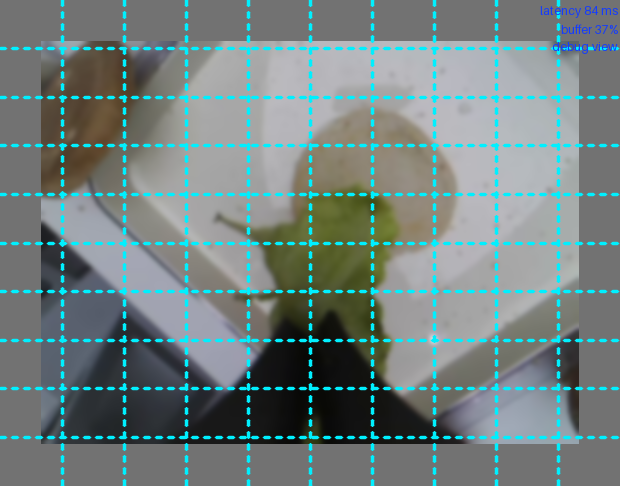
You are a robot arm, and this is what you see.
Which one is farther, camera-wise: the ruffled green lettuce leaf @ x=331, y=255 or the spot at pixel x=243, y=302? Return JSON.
{"result": "spot at pixel x=243, y=302"}
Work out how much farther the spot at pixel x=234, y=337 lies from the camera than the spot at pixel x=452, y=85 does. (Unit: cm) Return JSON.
{"result_cm": 6.7}
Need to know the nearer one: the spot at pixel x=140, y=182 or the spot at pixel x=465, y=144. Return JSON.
{"result": "spot at pixel x=465, y=144"}
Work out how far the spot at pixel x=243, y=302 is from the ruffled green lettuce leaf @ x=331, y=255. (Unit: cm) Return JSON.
{"result_cm": 16.9}
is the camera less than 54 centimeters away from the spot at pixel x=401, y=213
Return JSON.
{"result": true}
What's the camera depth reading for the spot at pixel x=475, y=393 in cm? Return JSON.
{"result_cm": 24.7}
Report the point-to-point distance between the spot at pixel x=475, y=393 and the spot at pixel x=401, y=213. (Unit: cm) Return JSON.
{"result_cm": 11.9}
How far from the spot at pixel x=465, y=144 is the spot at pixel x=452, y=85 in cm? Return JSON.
{"result_cm": 3.2}
